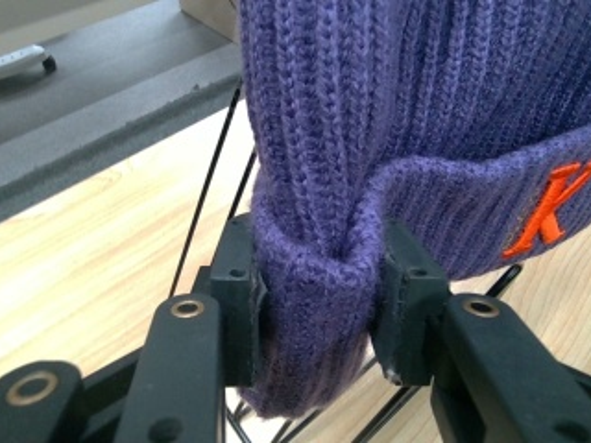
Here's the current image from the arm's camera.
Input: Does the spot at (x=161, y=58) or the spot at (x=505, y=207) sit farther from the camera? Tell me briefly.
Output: The spot at (x=161, y=58).
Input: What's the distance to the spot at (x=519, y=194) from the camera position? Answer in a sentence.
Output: The camera is 0.10 meters from the spot at (x=519, y=194).
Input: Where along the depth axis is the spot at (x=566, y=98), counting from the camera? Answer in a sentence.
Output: I'd say 0.10 meters.
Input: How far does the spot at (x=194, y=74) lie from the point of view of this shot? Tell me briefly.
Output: Approximately 1.55 meters.
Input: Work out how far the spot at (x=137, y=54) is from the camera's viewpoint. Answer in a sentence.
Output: The spot at (x=137, y=54) sits about 1.63 meters away.
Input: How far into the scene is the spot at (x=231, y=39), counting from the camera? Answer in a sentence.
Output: It's about 1.71 meters away.
